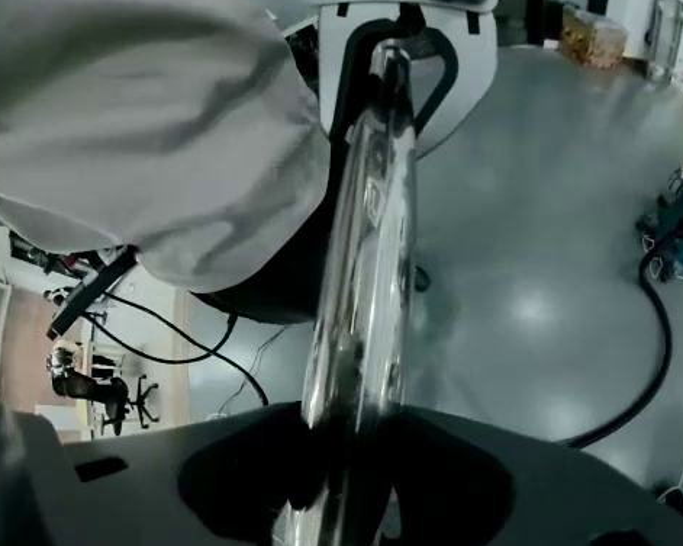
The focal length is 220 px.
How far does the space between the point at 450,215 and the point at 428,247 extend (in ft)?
0.699

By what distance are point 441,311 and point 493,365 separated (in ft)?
1.046

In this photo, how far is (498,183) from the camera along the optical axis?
3.267 feet

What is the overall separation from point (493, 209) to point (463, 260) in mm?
332

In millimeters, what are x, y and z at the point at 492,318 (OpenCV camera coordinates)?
(641, 181, 802)

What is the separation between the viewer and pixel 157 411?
5.931 ft

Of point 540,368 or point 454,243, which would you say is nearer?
point 540,368

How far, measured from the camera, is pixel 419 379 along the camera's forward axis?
0.824m

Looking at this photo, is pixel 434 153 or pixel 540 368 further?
pixel 434 153

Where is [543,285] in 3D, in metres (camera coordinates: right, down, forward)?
(0.884, 0.030, 0.757)

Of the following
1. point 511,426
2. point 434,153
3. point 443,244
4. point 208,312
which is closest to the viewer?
point 511,426

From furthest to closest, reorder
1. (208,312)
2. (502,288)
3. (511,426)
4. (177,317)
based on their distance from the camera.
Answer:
(177,317) → (208,312) → (502,288) → (511,426)

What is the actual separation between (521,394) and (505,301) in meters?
0.396

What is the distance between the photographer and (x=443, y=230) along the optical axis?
1030mm

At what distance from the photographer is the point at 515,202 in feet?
3.043

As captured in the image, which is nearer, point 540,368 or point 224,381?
point 540,368

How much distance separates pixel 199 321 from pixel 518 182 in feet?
7.397

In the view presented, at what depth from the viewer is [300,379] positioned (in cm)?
101.8

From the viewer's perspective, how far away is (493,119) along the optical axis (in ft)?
3.788

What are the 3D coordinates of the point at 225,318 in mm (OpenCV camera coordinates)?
(-787, 295, 1365)

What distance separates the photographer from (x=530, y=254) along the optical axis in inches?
32.38

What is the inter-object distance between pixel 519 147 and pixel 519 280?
0.874 meters

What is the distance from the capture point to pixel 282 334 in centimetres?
115.0
